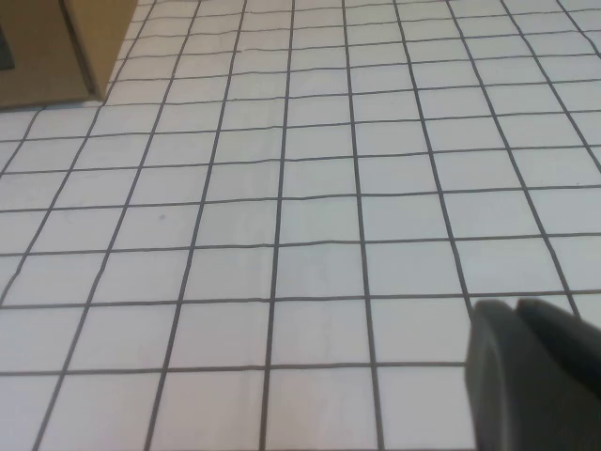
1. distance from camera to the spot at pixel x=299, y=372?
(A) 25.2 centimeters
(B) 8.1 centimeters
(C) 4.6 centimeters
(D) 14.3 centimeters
(A)
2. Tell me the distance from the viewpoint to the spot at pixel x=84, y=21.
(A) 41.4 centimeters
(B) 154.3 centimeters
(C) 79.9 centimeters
(A)
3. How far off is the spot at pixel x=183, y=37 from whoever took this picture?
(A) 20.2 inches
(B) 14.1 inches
(A)
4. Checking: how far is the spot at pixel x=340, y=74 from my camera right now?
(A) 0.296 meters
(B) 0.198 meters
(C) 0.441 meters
(C)
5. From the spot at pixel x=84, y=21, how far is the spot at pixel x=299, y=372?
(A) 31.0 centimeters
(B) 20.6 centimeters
(A)
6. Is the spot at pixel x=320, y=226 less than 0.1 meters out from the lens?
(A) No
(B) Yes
(A)
